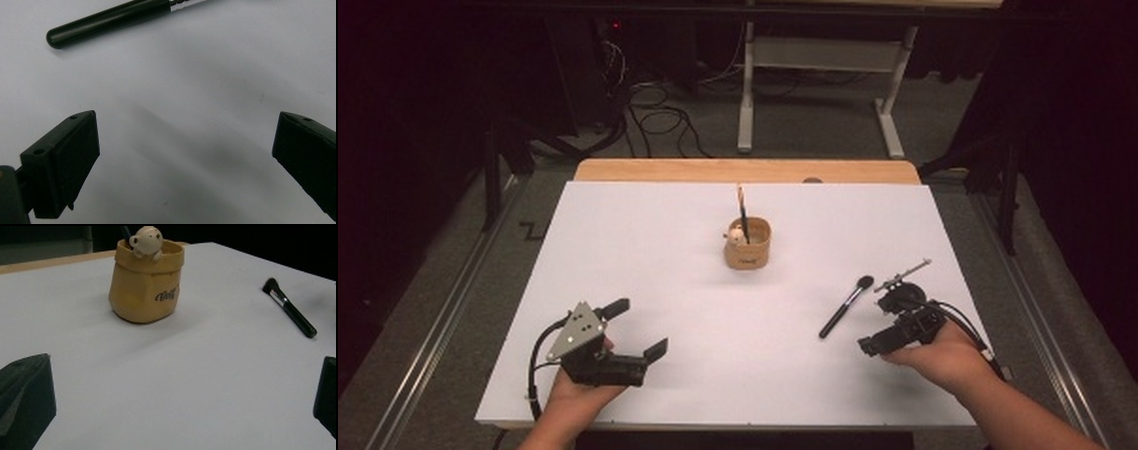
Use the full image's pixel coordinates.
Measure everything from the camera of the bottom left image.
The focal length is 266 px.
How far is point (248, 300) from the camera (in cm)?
39.6
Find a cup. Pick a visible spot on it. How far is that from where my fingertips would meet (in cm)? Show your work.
Where the fingertips would meet: pixel (180, 368), depth: about 11.4 cm
Cup: pixel (143, 287), depth: about 27.8 cm
Forward = object depth - fingertip depth = 27.8 - 11.4 = 16.4 cm
Right of the fingertips: about -2.5 cm
Down from the fingertips: about -7.4 cm
Total distance = sqrt(forward^2 + right^2 + down^2) = sqrt(16.4^2 + (-2.5)^2 + (-7.4)^2) = 18.2 cm
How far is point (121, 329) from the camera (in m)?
0.293
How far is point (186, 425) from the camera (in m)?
0.194
